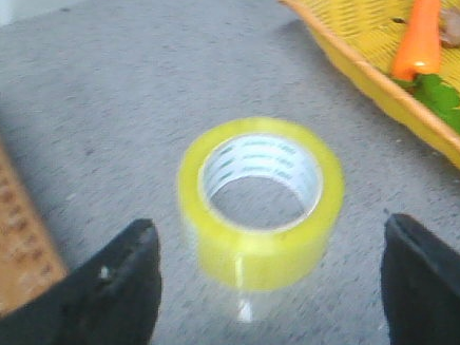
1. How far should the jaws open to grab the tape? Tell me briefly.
Something like 10.6 cm.
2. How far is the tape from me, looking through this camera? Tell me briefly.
Looks like 31.9 cm.
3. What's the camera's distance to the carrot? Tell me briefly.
Somewhere near 44.9 cm.
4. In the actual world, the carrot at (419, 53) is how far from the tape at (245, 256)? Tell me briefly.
Roughly 24.1 cm.
